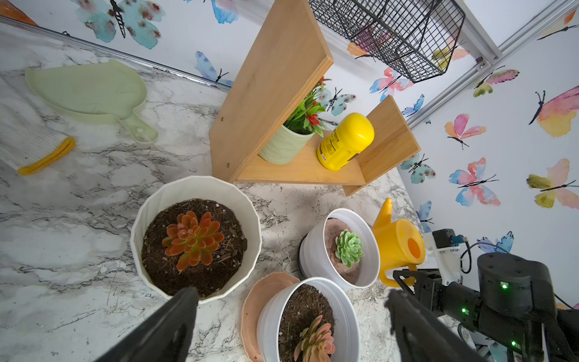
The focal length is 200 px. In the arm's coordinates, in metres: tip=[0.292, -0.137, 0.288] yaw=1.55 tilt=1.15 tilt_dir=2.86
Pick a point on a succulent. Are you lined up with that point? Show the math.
Succulent: at (194, 239)
Spot straight below the gripper: (195, 323)
Error right in the picture: about -0.039 m
Error up in the picture: about 0.073 m
Picture right, in the arm's axes = (cos(yaw), sin(yaw)) = (cos(1.55), sin(1.55)) = (0.021, 1.000)
Picture up, in the arm's axes = (-sin(yaw), cos(yaw)) = (-1.000, 0.021)
Move = error right * picture right + error up * picture up = -0.039 * (0.021, 1.000) + 0.073 * (-1.000, 0.021) = (-0.074, -0.037) m
New position = tip + move = (0.292, -0.137) + (-0.074, -0.037) = (0.218, -0.174) m
Distance to move = sqrt((-0.074)^2 + (-0.037)^2) = 0.083 m
Lined up (within 0.02 m)? 0.083 >= 0.02, so no
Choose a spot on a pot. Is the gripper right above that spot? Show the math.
Pot: at (208, 187)
Spot straight below the gripper: (195, 323)
Error right in the picture: about -0.038 m (as if seen from straight overhead; perspective puts the point's pixel right of the landing spot)
Error up in the picture: about 0.143 m
Picture right, in the arm's axes = (cos(yaw), sin(yaw)) = (cos(1.55), sin(1.55)) = (0.021, 1.000)
Picture up, in the arm's axes = (-sin(yaw), cos(yaw)) = (-1.000, 0.021)
Move = error right * picture right + error up * picture up = -0.038 * (0.021, 1.000) + 0.143 * (-1.000, 0.021) = (-0.144, -0.035) m
New position = tip + move = (0.292, -0.137) + (-0.144, -0.035) = (0.148, -0.172) m
Distance to move = sqrt((-0.144)^2 + (-0.035)^2) = 0.148 m
Lined up (within 0.02 m)? 0.148 >= 0.02, so no
